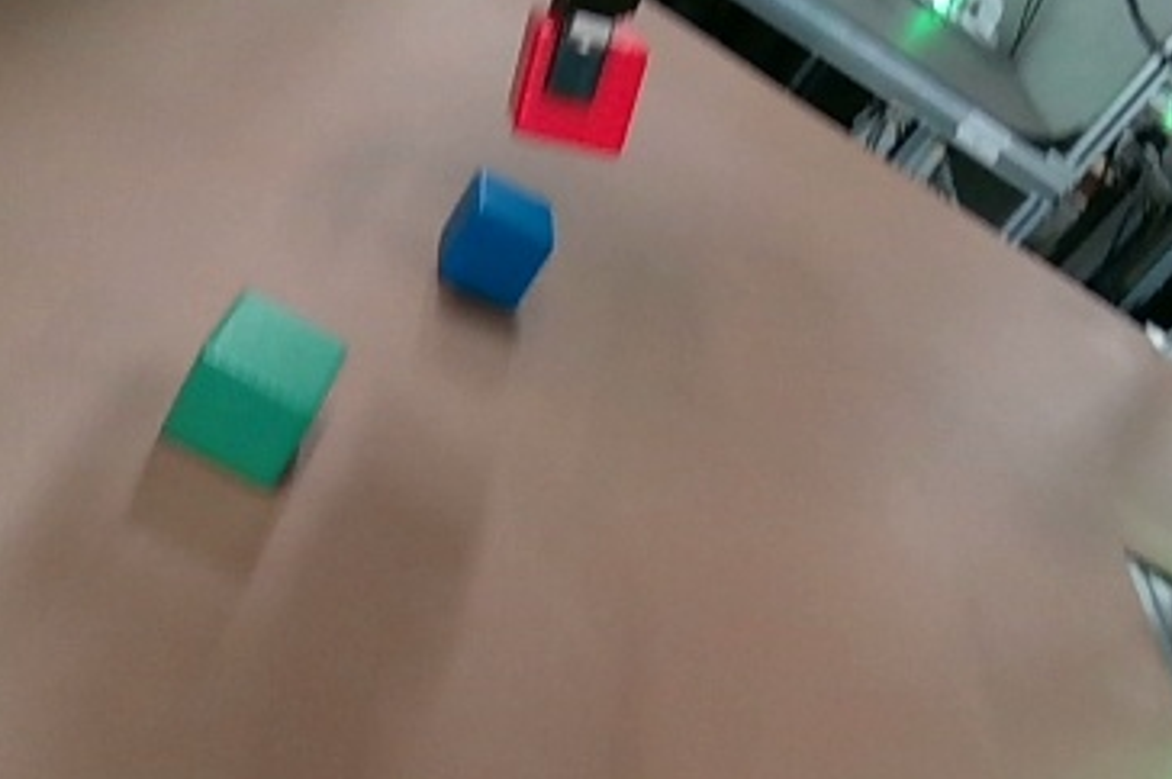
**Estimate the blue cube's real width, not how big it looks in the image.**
I'd estimate 0.060m.

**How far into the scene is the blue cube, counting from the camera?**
The camera is 0.701m from the blue cube.

